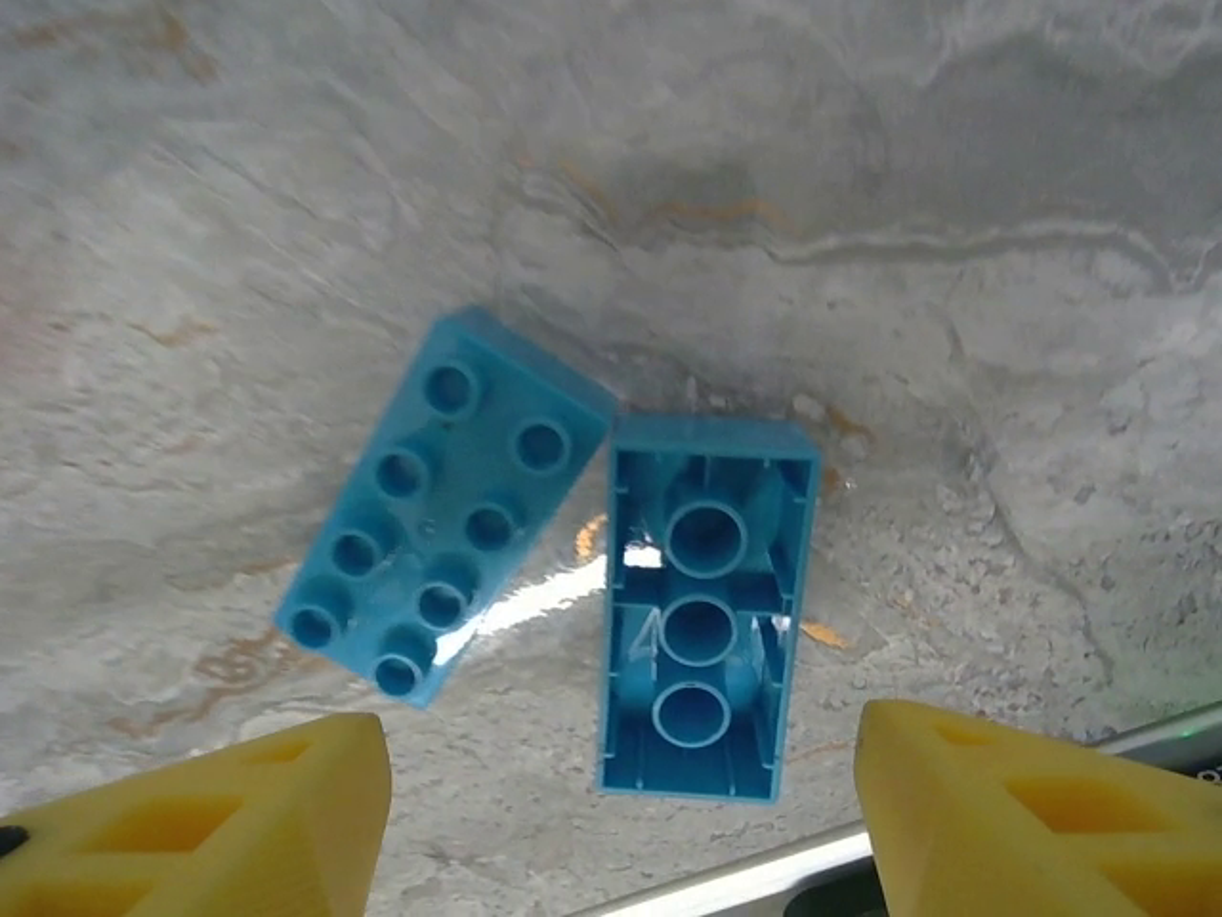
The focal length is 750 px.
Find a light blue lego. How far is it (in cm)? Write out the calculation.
Position in the image: (485, 438)
Opposite edges: (361, 458), (519, 561)
Size in the image = √((519 − 361)² + (561 − 458)²) = 189 px
True size ≈ 3.0 cm
Distance from the camera = focal length × true size / size in the image = 750 × 3.0 / 189 = 11.9 cm
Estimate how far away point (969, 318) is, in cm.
12.5
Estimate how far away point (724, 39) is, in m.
0.116
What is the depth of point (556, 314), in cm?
12.9
